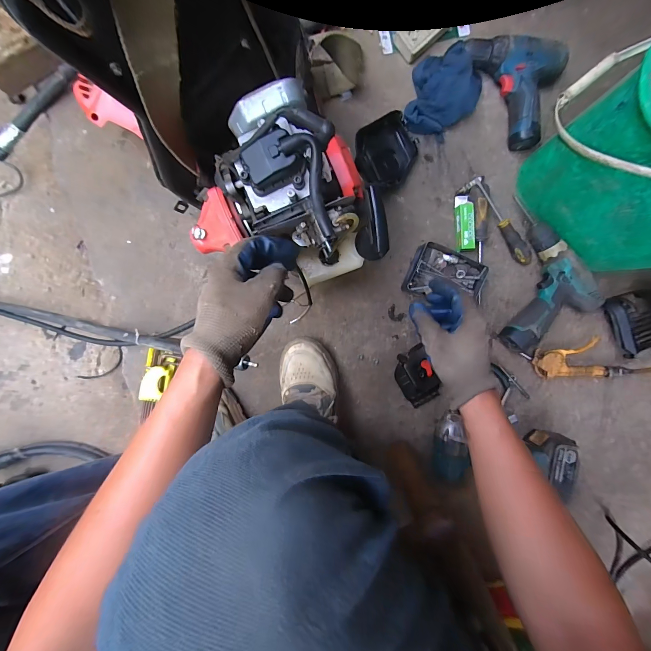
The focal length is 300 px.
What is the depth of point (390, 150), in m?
0.54
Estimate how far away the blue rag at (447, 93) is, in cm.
55.5
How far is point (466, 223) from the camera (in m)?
0.57
